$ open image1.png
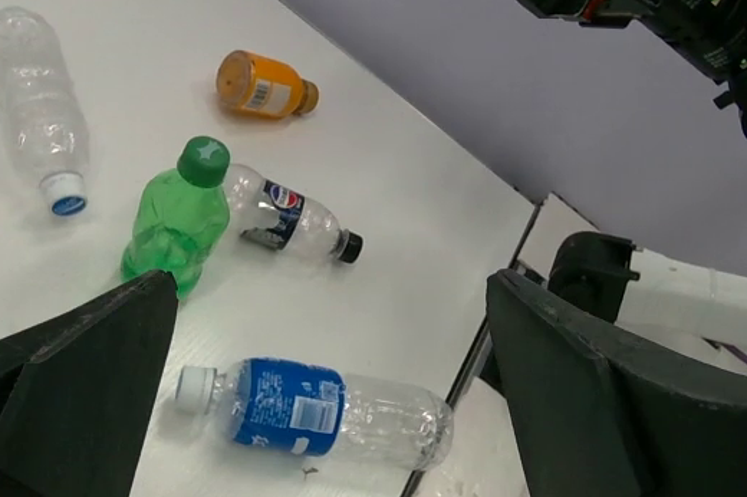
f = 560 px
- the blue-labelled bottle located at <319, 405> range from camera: 394 millimetres.
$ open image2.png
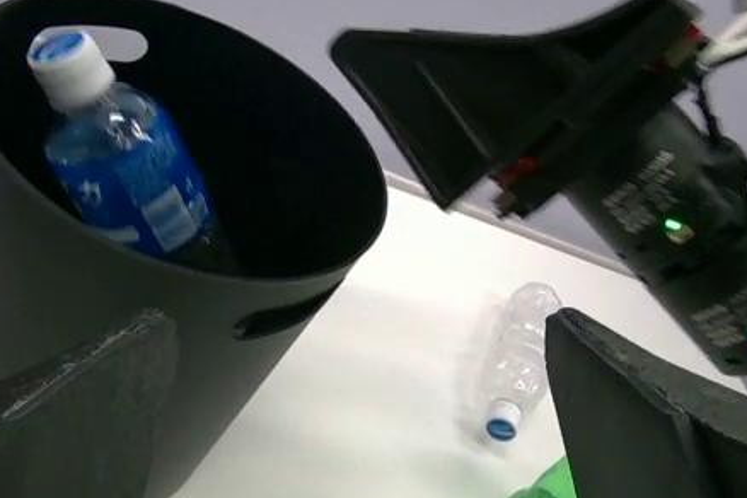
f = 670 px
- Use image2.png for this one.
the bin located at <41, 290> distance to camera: 251 millimetres.
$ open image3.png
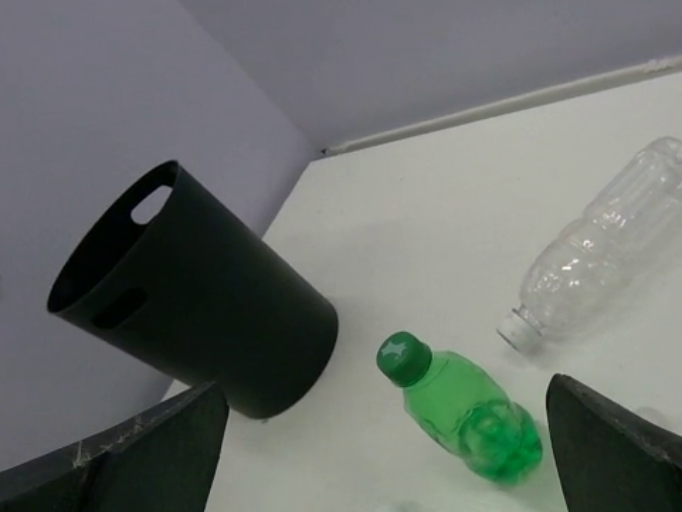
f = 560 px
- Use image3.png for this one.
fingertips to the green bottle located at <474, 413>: 219 millimetres.
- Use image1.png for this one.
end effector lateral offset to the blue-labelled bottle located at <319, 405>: Left 16 millimetres.
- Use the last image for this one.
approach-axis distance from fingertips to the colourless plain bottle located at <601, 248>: 240 millimetres.
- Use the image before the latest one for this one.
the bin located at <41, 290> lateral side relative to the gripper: Left.
